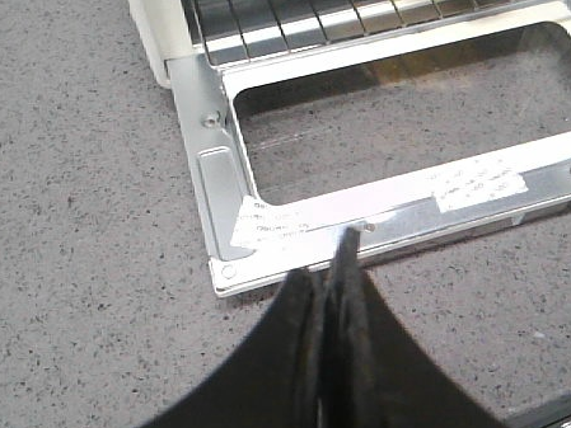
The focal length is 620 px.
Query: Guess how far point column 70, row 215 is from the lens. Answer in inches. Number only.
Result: 15
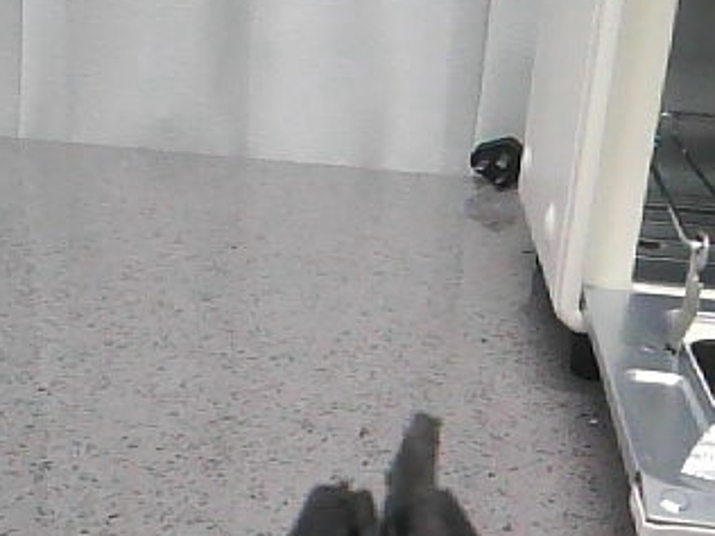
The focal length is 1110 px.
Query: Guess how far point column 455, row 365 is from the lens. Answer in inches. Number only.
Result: 17
